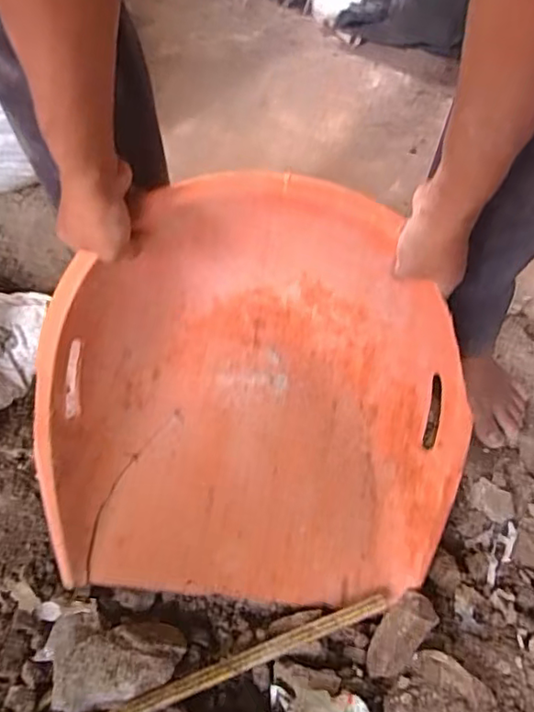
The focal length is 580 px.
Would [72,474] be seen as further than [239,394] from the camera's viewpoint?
No

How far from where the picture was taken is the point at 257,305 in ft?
2.373

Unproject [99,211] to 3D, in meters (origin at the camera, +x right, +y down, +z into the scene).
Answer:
(-0.147, -0.126, 0.512)

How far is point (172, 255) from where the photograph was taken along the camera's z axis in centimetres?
68.4

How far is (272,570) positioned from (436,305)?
1.050ft

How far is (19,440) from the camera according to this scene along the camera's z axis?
0.676 m

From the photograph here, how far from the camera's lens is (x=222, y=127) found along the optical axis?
1135 mm

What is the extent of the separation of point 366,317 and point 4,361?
45.5 centimetres

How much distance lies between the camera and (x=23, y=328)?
74.6 centimetres

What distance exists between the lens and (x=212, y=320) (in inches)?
28.04

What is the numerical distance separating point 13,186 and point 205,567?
0.691 m

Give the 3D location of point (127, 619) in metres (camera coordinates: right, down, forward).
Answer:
(-0.136, 0.257, 0.545)

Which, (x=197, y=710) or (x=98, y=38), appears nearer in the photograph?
(x=98, y=38)

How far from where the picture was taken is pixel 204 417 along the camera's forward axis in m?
0.671

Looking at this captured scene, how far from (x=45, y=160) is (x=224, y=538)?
0.411 metres

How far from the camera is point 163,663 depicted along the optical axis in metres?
0.503

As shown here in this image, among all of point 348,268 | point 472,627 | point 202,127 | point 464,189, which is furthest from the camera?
point 202,127

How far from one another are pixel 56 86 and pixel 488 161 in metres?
0.325

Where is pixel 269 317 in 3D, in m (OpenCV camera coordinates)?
(0.002, -0.046, 0.718)

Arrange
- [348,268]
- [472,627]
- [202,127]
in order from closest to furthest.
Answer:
[472,627]
[348,268]
[202,127]

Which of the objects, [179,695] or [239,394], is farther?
[239,394]

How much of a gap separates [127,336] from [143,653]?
335mm

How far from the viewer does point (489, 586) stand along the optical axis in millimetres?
583
